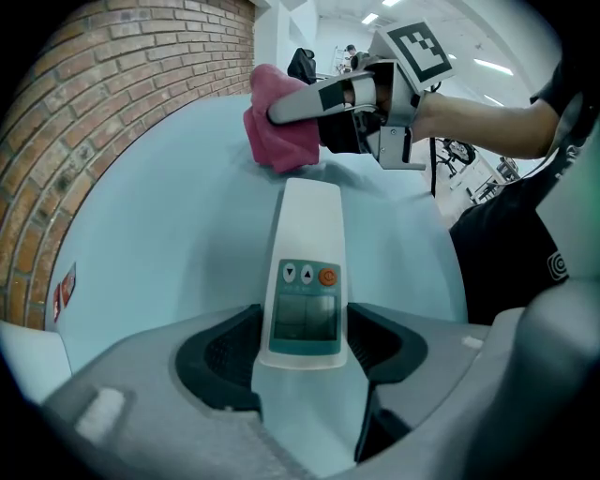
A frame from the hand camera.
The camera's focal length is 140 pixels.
Tell me how far into the scene the cloth seen at (281,129) sits, measured from the camera. Give it in mm. Number only.
Answer:
127
How far from the camera would you say the remote seen at (305,273) is (mm)? Number only.
Answer:
95
Relative to the camera, is point (246,194) nearer than point (344,320)?
Answer:
No
Report the depth value at point (250,156). Give it in mm. Number only.
Answer:
182
Checking: how far is point (255,360) from my camera right now (mm)? Number only.
Answer:
79
Could you estimate how far point (198,212) is from the camera (mm)? Number only.
Answer:
131
